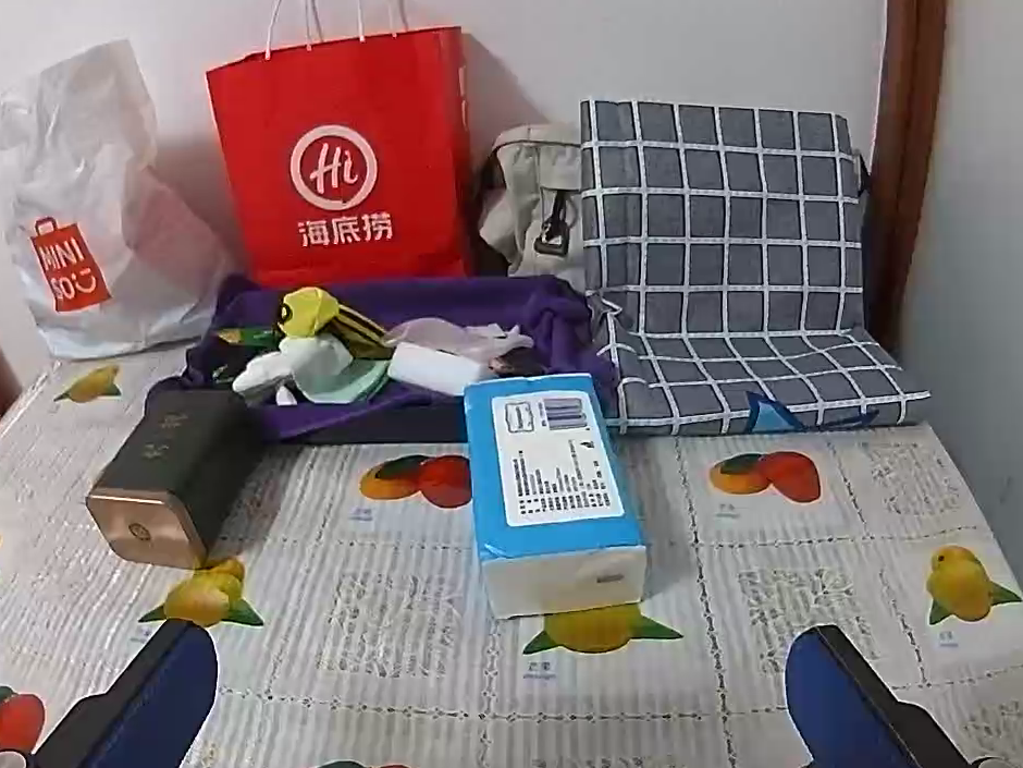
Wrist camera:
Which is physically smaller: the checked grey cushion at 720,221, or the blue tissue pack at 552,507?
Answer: blue tissue pack
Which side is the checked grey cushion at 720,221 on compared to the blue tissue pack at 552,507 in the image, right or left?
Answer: right
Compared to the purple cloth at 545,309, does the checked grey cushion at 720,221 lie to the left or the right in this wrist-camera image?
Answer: right
